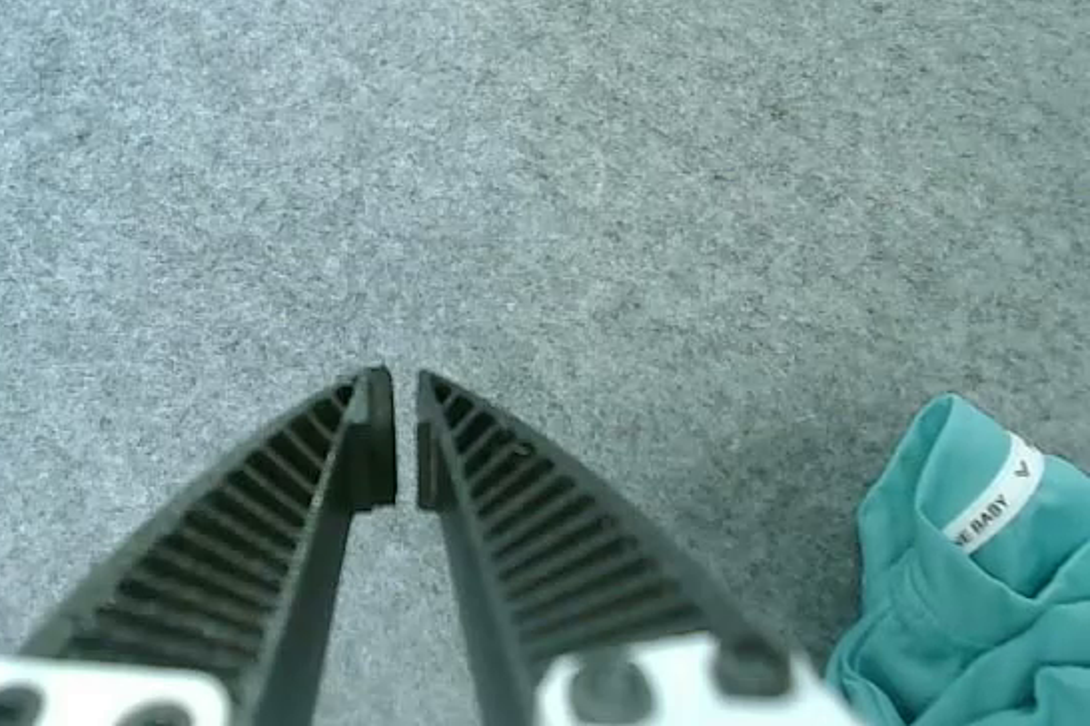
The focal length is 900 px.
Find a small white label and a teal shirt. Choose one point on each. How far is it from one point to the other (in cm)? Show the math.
Small white label: at (1013, 487), depth ≈ 24.8 cm
Teal shirt: at (973, 631), depth ≈ 23.6 cm
Offset across the image ≈ 3.9 cm
Depth offset = 24.8 - 23.6 = 1.2 cm
Distance = √(offset across the image² + depth offset²) = √(3.9² + 1.2²) = 4.1 cm
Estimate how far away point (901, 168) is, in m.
0.321
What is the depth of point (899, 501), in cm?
26.0
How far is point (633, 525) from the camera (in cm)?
9.3
